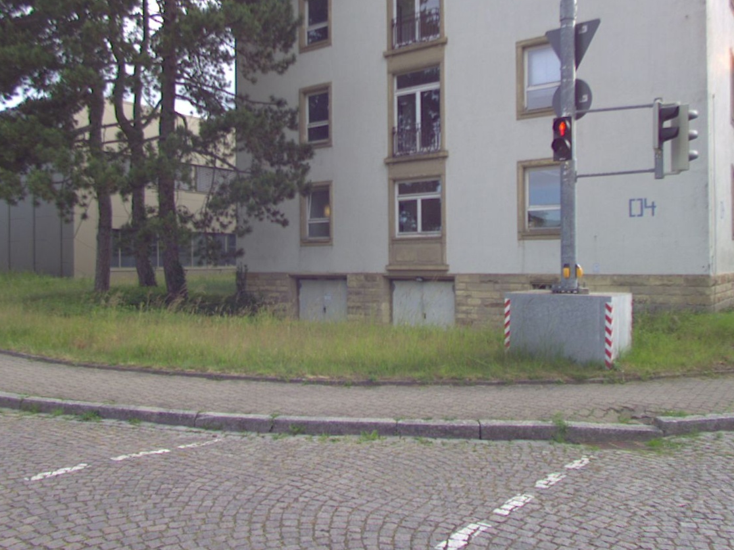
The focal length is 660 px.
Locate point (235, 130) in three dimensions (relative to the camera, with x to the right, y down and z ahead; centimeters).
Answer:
(-367, -392, 1801)

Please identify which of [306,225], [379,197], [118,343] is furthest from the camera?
[306,225]

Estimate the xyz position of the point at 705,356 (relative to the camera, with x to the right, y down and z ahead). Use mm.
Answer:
(4528, 1057, 9051)

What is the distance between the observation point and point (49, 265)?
34015 millimetres

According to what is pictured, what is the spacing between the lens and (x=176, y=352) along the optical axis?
9.52 metres

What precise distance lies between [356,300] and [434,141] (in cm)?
590

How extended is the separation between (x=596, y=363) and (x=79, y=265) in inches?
1192

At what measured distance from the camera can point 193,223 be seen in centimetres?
1861

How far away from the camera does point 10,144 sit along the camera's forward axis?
16.7m

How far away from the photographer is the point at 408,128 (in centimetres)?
2353

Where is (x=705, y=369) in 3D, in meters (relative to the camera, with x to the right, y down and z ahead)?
(4.29, 1.16, 8.58)

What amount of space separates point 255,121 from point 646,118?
414 inches

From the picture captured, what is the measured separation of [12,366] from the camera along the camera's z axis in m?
9.41

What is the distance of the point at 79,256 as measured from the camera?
33.0 metres

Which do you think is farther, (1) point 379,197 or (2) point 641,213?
(1) point 379,197

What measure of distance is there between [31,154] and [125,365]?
1259 cm

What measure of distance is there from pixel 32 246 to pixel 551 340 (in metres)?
33.6

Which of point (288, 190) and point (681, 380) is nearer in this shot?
point (681, 380)

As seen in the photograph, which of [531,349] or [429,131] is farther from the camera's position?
[429,131]

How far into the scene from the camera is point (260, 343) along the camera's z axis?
9152mm

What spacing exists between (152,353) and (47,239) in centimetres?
2865

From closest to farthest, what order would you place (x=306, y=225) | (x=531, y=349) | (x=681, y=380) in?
1. (x=681, y=380)
2. (x=531, y=349)
3. (x=306, y=225)

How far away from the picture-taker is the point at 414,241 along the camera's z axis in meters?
21.3
